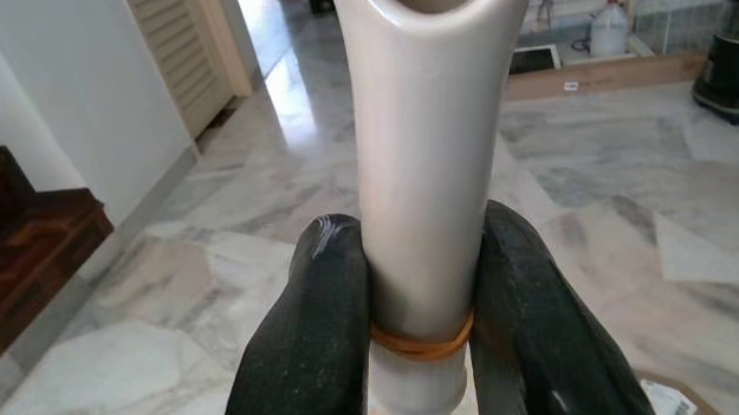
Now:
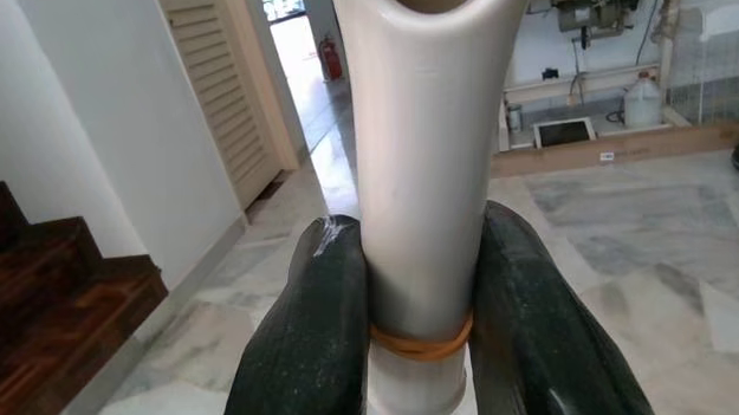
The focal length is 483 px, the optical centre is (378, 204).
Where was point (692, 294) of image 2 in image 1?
[646, 226]
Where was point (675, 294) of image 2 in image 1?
[631, 226]
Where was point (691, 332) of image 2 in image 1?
[643, 263]
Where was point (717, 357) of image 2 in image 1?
[666, 286]
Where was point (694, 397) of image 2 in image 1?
[643, 324]
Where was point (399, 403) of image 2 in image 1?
on the gripper
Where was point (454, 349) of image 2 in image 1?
on the gripper
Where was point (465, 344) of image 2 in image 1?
on the gripper
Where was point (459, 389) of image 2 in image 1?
on the gripper
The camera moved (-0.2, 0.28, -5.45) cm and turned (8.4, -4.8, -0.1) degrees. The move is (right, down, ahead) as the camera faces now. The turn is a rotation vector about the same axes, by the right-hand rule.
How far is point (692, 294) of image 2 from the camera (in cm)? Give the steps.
In image 1: (646, 226)
Lens distortion: small
Without the rotation = (646, 226) rotated by (-8.4, 4.8, 0.1) degrees = (707, 302)
Disparity in x = 707 - 692 = 15 px
Pixels from centre = 707 - 378 = 329 px
Depth = (focal length * move right - pixels from centre * move ahead) / disparity = (483 * (-0.2) - 329 * (-5.45)) / 15 = (-96.6 - (-1793.05)) / 15 = 1696.45 / 15 = 113.1 cm
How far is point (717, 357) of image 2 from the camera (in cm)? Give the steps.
In image 1: (666, 286)
Lens distortion: small
Without the rotation = (666, 286) rotated by (-8.4, 4.8, 0.1) degrees = (736, 369)
Disparity in x = 736 - 717 = 19 px
Pixels from centre = 736 - 378 = 358 px
Depth = (focal length * move right - pixels from centre * move ahead) / disparity = (483 * (-0.2) - 358 * (-5.45)) / 19 = (-96.6 - (-1951.1)) / 19 = 1854.5 / 19 = 97.6 cm
